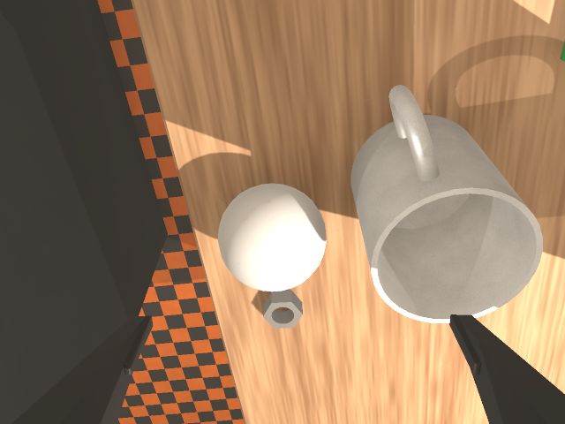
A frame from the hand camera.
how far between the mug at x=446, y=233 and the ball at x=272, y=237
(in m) approximately 0.12 m
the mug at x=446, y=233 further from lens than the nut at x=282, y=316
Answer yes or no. no
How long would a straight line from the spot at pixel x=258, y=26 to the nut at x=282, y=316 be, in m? approximately 0.21 m
